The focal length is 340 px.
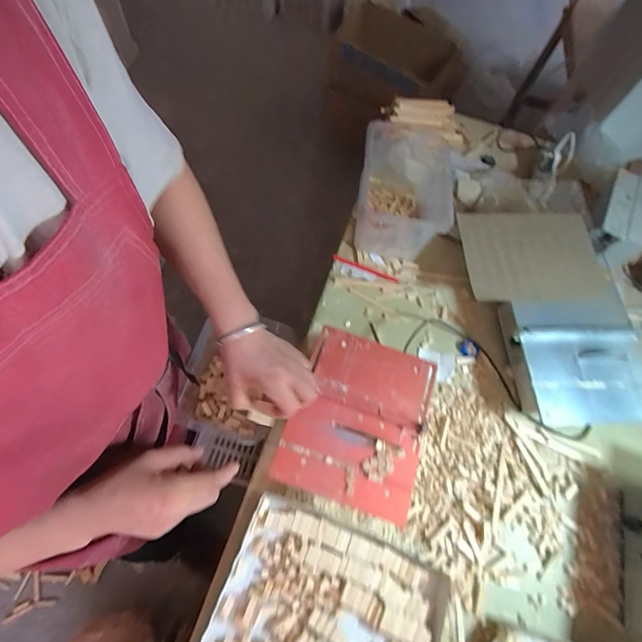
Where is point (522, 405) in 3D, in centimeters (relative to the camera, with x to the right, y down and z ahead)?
(38.8, 16.3, 66.4)

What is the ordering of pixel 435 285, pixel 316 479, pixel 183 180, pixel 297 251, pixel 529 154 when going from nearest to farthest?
pixel 183 180
pixel 316 479
pixel 435 285
pixel 529 154
pixel 297 251

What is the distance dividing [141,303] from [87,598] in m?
1.204

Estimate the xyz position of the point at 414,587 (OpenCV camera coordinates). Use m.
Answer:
(0.138, 0.394, 0.509)

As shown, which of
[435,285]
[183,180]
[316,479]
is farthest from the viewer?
[435,285]

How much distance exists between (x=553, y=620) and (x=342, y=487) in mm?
406

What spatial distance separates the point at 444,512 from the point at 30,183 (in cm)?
66.7

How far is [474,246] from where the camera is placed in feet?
2.356

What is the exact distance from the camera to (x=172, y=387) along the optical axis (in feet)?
1.576

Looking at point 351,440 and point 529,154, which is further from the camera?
point 529,154

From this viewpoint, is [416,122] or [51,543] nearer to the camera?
[51,543]

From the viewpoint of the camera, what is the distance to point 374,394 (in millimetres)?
530

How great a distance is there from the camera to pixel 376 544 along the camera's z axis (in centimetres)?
52.5

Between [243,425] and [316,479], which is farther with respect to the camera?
[243,425]

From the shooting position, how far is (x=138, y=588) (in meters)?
1.027

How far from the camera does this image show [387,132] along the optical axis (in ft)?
2.782

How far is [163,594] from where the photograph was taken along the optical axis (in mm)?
1036

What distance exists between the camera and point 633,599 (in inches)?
19.99

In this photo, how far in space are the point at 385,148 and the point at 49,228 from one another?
801 millimetres

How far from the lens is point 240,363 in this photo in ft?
1.391

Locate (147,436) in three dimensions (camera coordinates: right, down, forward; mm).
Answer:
(-209, 139, 416)

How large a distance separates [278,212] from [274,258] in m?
0.230

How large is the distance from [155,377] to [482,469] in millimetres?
564
